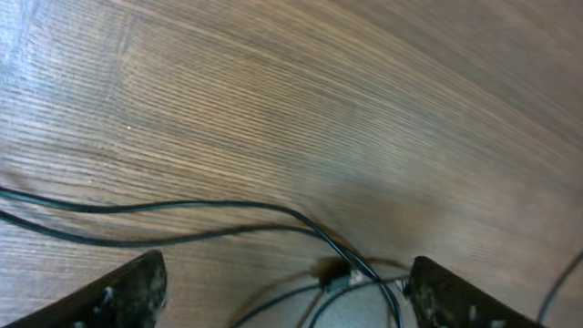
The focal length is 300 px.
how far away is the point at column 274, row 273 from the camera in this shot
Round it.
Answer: roughly 0.19 meters
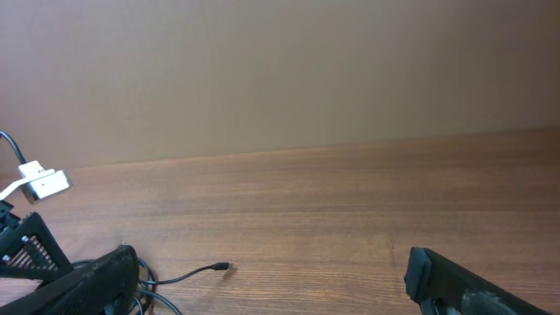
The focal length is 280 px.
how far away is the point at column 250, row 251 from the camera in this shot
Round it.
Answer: roughly 0.37 meters
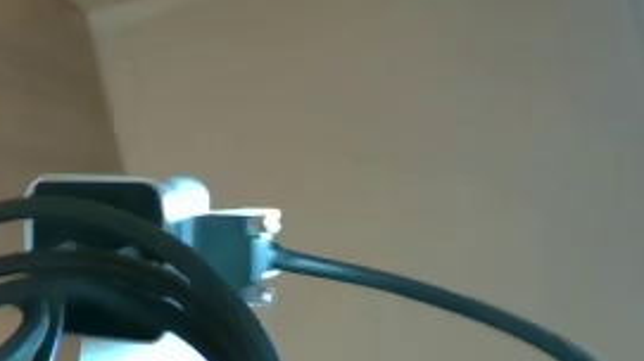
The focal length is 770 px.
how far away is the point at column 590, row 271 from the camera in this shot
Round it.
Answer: roughly 0.86 meters
